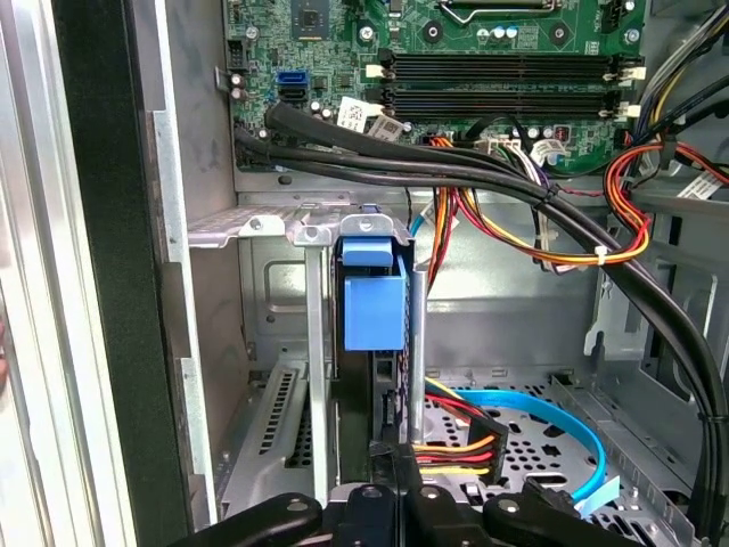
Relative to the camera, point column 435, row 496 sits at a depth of 11.0 cm.
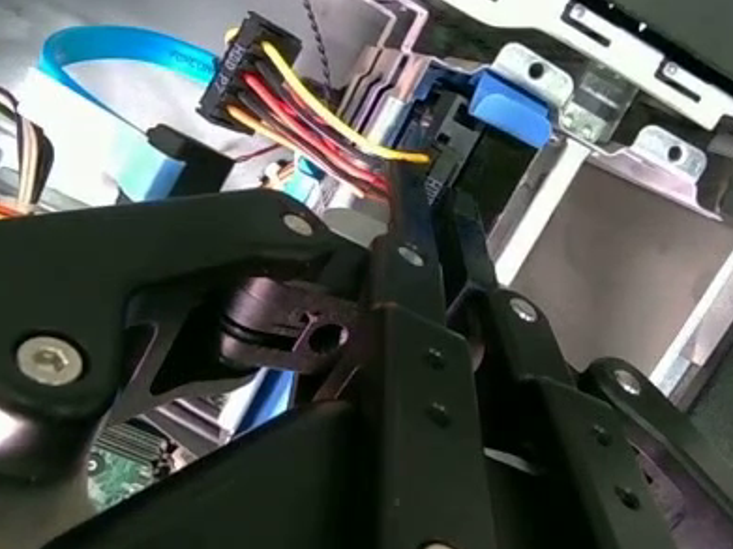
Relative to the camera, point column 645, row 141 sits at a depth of 15.9 cm.
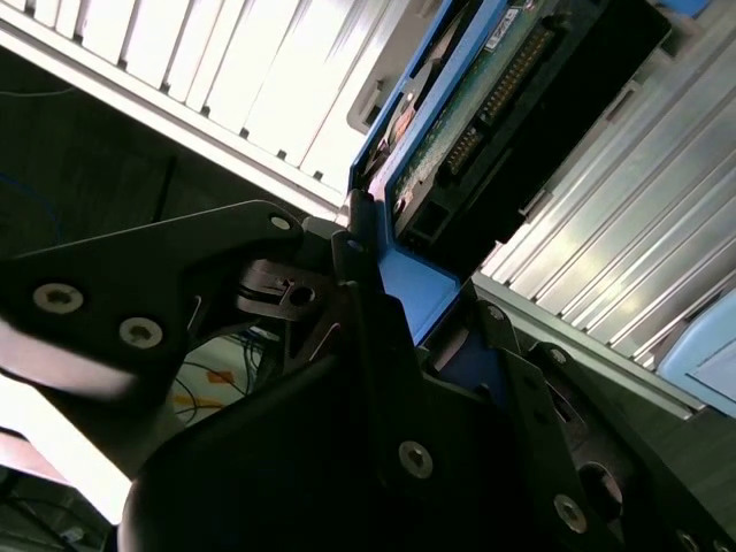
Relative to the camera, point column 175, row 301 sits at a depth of 7.7 cm.
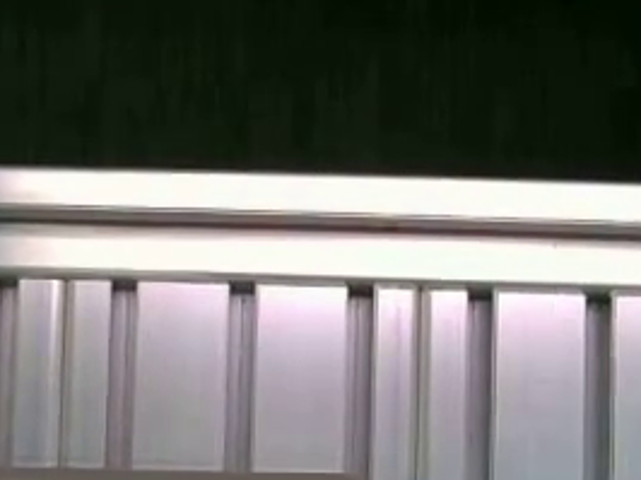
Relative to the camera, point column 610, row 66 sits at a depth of 121.7 cm.
